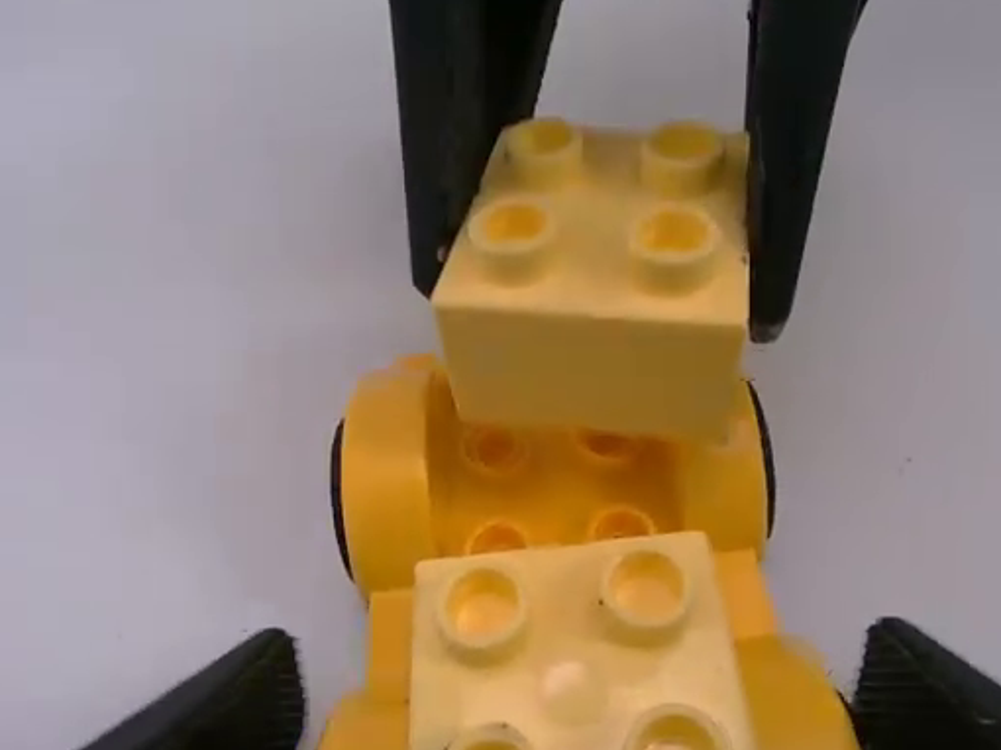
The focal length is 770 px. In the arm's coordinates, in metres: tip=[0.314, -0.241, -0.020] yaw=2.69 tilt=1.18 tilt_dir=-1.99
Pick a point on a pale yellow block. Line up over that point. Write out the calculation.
Pale yellow block: pixel (578, 690)
Going straight down, the gripper lands at: (582, 666)
Offset right in the image ≈ 0.001 m
Offset up in the image ≈ -0.011 m
Image right, in the arm's axes = (cos(yaw), sin(yaw)) = (cos(2.69), sin(2.69)) = (-0.900, 0.436)
Image up, in the arm's axes = (-sin(yaw), cos(yaw)) = (-0.436, -0.900)
Move = offset right · image right + offset up · image up = 0.001 · (-0.900, 0.436) + (-0.011) · (-0.436, -0.900) = (0.004, 0.010) m
Target = tip + move = (0.314, -0.241) + (0.004, 0.010) = (0.318, -0.231) m
Length of the move = √(0.004² + 0.010²) = 0.011 m
Lined up before the move (within 0.02 m)? 0.011 < 0.02, so yes
